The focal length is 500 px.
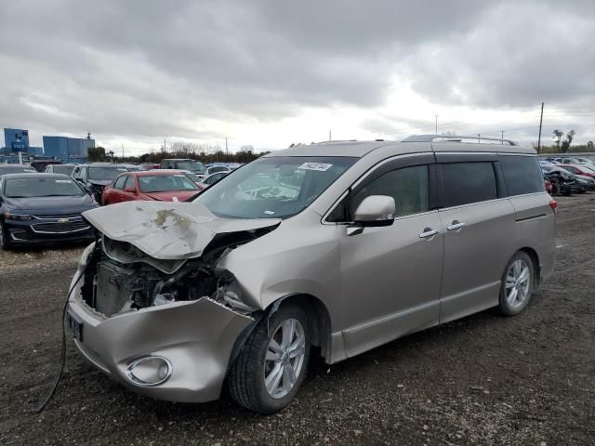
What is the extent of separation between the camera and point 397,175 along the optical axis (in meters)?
4.11

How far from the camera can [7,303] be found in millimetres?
5691

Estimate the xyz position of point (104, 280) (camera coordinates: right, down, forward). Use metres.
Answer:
(-1.35, 0.40, 3.47)

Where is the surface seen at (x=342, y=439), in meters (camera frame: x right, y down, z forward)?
(0.27, 1.31, 3.01)

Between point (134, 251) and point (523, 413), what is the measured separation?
112 inches

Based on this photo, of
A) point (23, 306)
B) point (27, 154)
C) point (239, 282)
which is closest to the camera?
point (239, 282)

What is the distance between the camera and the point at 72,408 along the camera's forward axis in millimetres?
3318

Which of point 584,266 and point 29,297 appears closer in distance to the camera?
point 29,297

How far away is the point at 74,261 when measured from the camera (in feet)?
27.0

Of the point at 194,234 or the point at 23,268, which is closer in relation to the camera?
the point at 194,234

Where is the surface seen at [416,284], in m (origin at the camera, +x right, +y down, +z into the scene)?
(0.98, 0.50, 4.05)

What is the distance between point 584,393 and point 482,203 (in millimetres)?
1899

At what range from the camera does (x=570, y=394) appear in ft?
11.8

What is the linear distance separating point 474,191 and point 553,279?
3.02m

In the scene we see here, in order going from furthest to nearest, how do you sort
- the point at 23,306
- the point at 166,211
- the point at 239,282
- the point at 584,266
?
the point at 584,266 > the point at 23,306 > the point at 166,211 > the point at 239,282

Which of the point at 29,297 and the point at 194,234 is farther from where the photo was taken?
the point at 29,297

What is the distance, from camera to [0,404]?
337 centimetres

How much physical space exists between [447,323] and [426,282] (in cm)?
122

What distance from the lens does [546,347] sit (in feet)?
14.8

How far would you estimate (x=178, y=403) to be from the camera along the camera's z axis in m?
3.41

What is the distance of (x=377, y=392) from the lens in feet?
11.8

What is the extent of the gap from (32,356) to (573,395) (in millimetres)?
4253

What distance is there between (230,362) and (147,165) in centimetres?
3230
